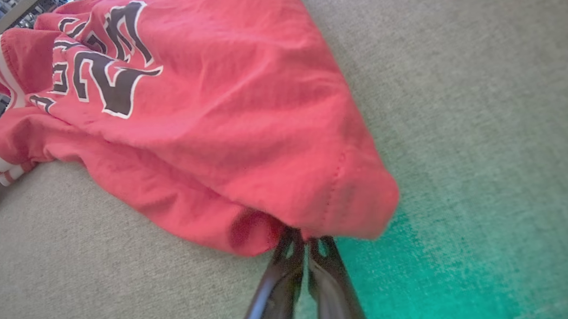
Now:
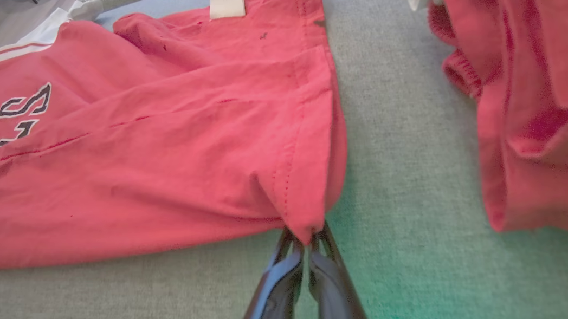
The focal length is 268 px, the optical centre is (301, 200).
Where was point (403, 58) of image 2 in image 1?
out of view
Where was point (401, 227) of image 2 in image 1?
[324, 10]
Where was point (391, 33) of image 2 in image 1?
out of view
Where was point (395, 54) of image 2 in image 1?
out of view
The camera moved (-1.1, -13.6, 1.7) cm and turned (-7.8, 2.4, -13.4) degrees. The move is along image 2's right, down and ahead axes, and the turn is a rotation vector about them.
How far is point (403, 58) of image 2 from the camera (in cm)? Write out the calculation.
Match in image 1: out of view, so can't triangulate
Estimated depth ≈ 15.9 cm
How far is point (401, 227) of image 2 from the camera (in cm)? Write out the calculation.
Match in image 1: (324, 10)
Lens distortion: small
Without the rotation = (324, 10) rotated by (7.8, -2.4, 13.4) degrees = (367, -38)
Parallax in y = -38 − 227 = -265 px
Pixels from centre = -38 − 200 = -238 px
Depth = (focal length × move down − pixels from centre × move ahead) ÷ parallax = (268 × (-13.6) − (-238) × 1.7) ÷ (-265) = (-3644.8 − (-404.6)) ÷ (-265) = -3240.2 ÷ (-265) = 12.2 cm
